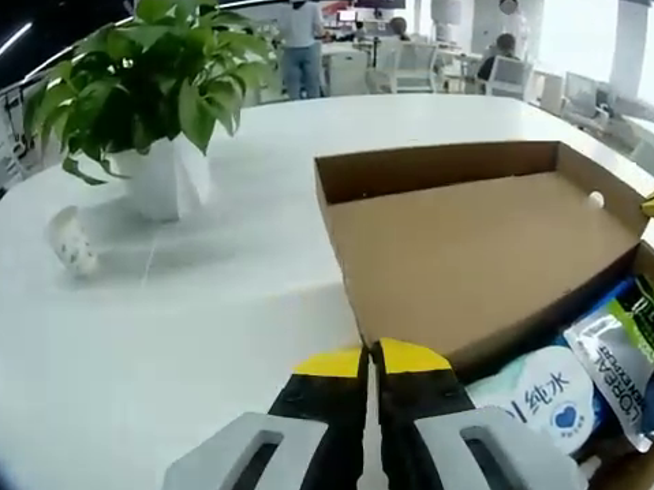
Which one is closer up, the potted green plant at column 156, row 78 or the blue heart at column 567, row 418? the blue heart
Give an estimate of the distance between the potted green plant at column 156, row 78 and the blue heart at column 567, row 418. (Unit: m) roughly 0.448 m
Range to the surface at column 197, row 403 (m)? roughly 0.199 m
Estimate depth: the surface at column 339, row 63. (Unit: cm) roughly 261.3 cm
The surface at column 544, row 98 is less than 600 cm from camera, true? yes
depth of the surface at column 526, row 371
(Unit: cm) roughly 13.3 cm
